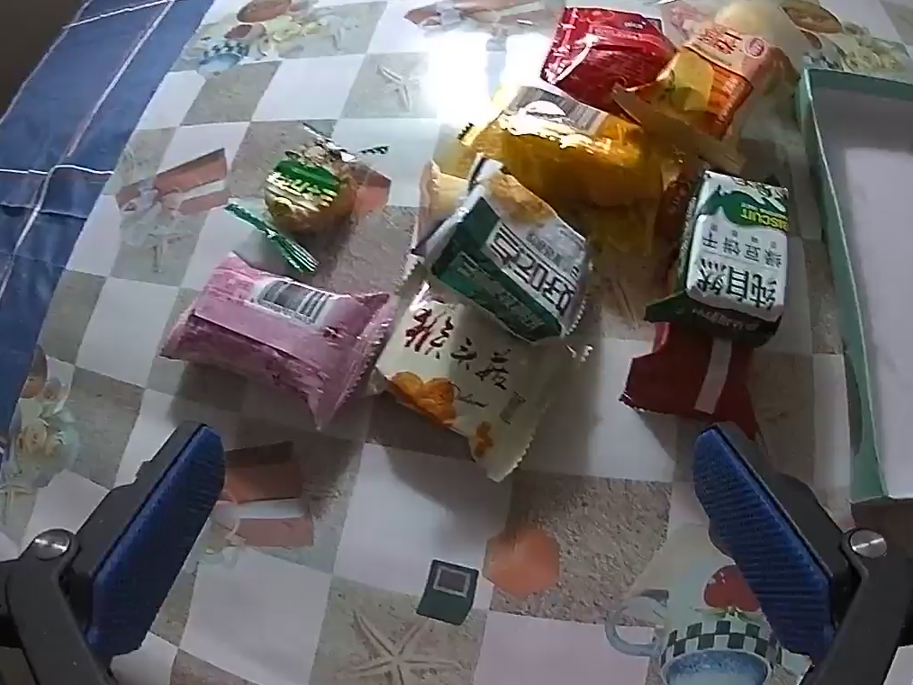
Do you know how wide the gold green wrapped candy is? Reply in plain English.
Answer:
The gold green wrapped candy is approximately 5 centimetres in width.
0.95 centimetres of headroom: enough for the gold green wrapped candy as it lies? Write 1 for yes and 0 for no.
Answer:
0
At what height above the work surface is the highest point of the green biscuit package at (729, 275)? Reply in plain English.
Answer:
Measured up from the work surface, the highest point of the green biscuit package at (729, 275) is at 5 centimetres.
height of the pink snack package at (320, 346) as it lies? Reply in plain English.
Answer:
The pink snack package at (320, 346) rises 4 centimetres from the work surface.
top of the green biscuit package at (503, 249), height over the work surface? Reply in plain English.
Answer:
Measured up from the work surface, the highest point of the green biscuit package at (503, 249) is at 6 centimetres.
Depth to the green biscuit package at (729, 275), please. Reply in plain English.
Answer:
The green biscuit package at (729, 275) lies at roughly 19 centimetres from the camera.
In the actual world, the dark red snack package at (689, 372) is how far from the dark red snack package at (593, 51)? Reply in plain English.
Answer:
The dark red snack package at (689, 372) and the dark red snack package at (593, 51) sit about 17 centimetres from each other.
